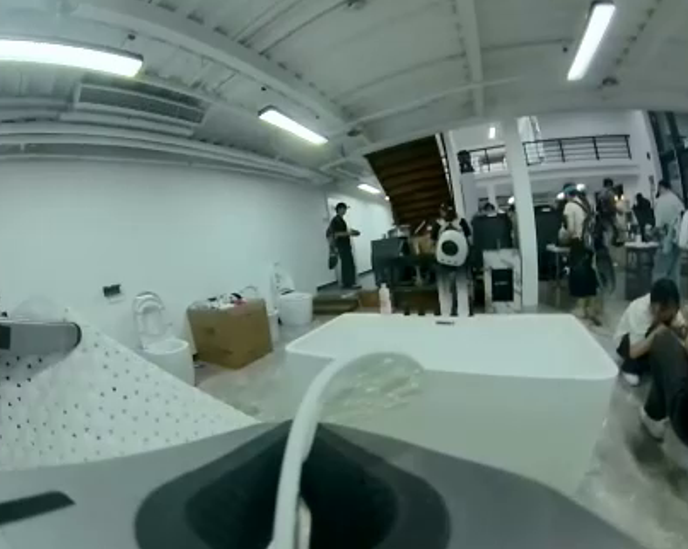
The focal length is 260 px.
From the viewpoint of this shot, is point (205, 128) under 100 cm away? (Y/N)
N
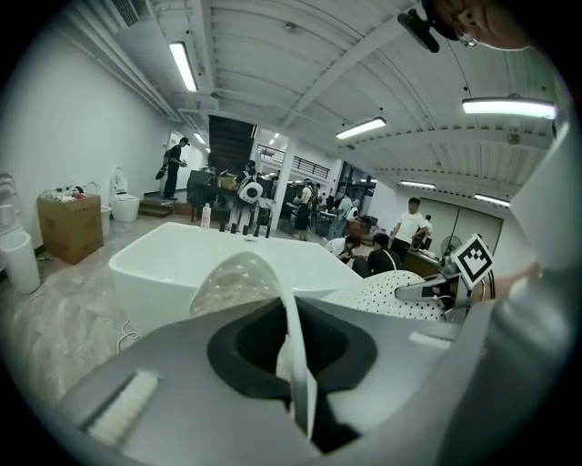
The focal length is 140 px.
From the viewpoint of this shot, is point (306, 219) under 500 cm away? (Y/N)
Y
